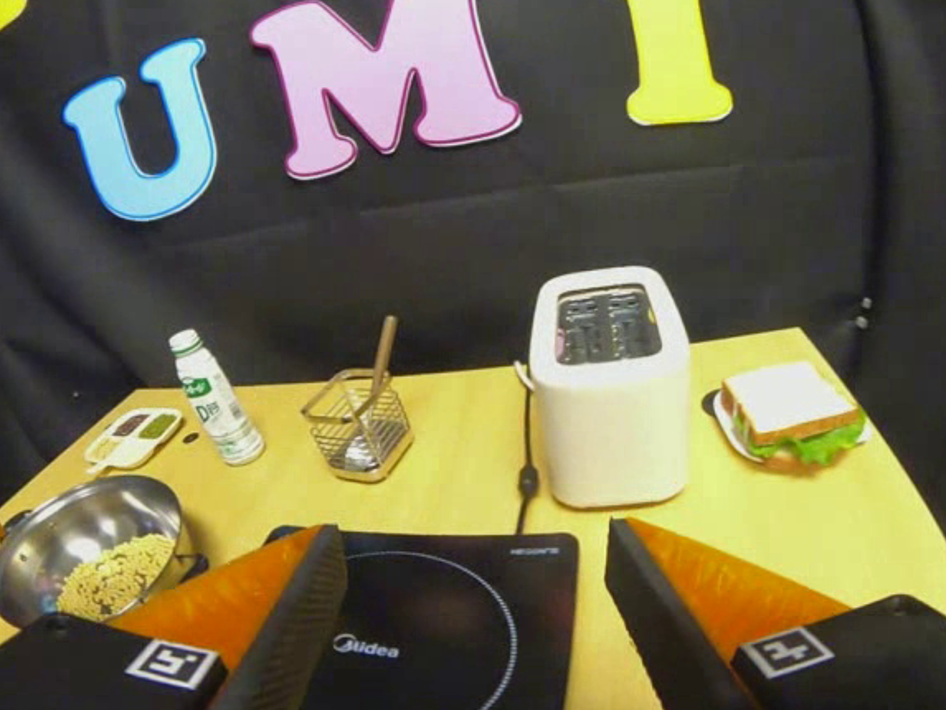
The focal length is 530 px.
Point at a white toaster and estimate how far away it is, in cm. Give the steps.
Location: (611, 385)
Edges: (531, 395), (691, 382)
Apparent span = √((691 - 531)² + (395 - 382)²) = 161 px
True span ≈ 12.9 cm
Depth = focal length · true span / apparent span = 530 · 12.9 / 161 = 42.5 cm
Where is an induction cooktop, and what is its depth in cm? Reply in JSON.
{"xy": [433, 664], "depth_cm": 25.8}
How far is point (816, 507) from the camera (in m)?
0.36
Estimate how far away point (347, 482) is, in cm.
56.0
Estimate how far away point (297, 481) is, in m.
0.58
